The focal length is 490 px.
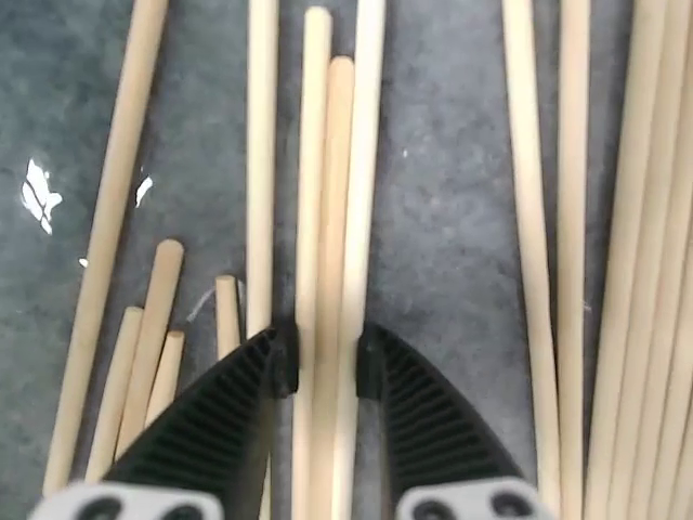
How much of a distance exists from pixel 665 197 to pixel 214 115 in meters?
0.102

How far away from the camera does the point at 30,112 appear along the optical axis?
0.345 ft

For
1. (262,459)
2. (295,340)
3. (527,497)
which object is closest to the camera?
(527,497)

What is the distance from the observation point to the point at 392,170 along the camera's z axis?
110mm

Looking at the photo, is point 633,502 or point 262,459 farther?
point 633,502

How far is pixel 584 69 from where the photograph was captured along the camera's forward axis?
102 millimetres

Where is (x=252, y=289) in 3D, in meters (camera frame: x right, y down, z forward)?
(-0.024, 0.007, 0.115)

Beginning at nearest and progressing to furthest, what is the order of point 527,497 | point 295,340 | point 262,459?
point 527,497 → point 262,459 → point 295,340

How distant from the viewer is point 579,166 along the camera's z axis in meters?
0.108

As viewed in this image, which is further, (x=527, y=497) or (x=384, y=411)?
(x=384, y=411)

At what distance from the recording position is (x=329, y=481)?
0.130 m

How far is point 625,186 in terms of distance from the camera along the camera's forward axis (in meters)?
0.111

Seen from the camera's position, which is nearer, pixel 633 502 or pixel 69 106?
pixel 69 106

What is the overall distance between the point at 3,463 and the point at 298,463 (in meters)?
0.079

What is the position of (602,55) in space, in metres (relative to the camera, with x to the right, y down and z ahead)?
(0.052, -0.043, 0.104)

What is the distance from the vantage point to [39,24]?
100 millimetres

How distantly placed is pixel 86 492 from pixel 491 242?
9.2 centimetres

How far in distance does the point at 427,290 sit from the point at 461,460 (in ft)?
0.141

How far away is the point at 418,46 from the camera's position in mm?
103

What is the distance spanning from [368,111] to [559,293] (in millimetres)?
63

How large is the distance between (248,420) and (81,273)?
5.7 cm

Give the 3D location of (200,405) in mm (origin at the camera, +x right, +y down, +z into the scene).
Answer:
(-30, 28, 94)

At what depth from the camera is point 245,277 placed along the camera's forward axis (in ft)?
0.381
